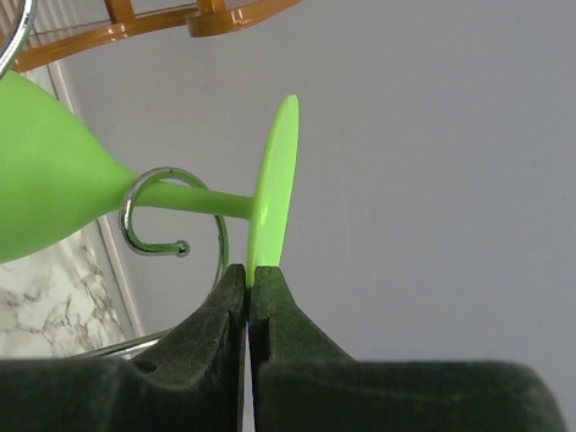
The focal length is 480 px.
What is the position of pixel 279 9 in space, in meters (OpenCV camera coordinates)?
(-0.005, -0.124, 0.288)

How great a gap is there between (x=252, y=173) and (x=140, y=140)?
135 millimetres

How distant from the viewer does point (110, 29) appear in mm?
331

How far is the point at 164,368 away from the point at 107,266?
1.806ft

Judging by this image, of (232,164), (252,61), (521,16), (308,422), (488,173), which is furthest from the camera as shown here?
(232,164)

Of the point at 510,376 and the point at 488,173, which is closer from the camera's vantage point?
the point at 510,376

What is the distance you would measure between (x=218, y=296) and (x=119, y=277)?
53.0 centimetres

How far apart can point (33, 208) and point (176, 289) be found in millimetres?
464

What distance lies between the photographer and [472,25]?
0.36 m

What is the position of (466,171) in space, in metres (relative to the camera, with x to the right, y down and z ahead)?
(0.150, -0.037, 0.407)

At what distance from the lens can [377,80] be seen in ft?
1.32

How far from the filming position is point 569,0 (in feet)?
1.09

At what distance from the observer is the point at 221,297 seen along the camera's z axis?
0.370ft

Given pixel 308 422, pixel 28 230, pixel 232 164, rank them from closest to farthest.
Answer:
1. pixel 308 422
2. pixel 28 230
3. pixel 232 164

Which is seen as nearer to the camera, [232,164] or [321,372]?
[321,372]

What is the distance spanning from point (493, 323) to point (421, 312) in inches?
2.60

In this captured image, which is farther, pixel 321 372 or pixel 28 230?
pixel 28 230

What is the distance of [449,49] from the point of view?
1.226ft

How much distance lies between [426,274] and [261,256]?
349 mm

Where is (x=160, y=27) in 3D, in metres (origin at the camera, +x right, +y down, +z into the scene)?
(-0.092, -0.135, 0.342)

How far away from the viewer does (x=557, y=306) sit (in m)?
0.42

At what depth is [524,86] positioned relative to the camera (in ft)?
1.20

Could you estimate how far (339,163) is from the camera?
448mm
